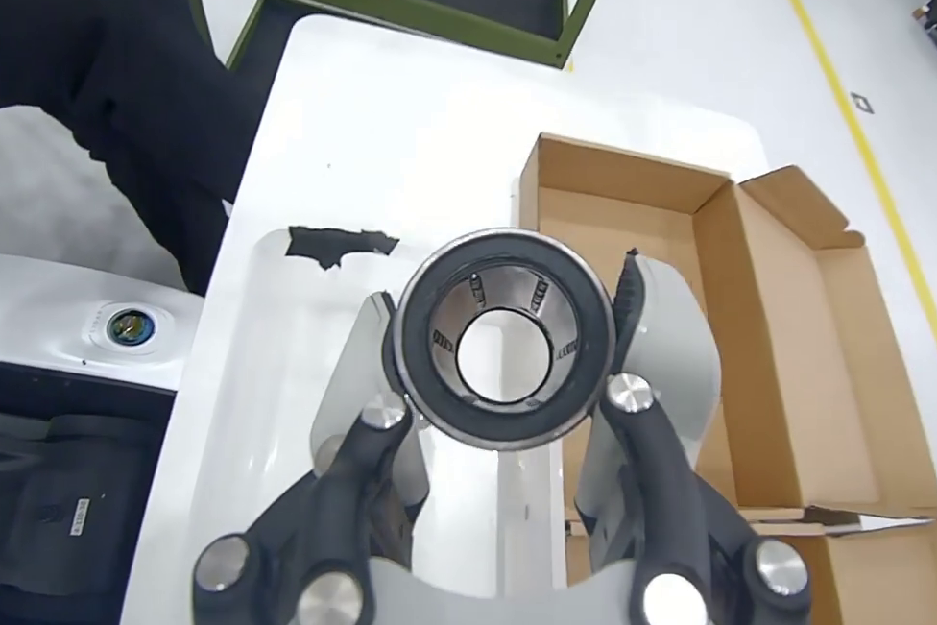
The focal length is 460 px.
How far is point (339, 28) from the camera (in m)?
0.490
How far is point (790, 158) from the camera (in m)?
1.689
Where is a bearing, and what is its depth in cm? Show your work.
Pixel: (418, 350)
Edge pixels: (460, 441), (547, 237)
Apparent span = sqrt((547 - 460)^2 + (441 - 237)^2) = 222 px
Actual span: about 5.0 cm
Depth = focal length * actual span / apparent span = 460 * 5.0 / 222 = 10.4 cm
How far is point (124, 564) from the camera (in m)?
0.522
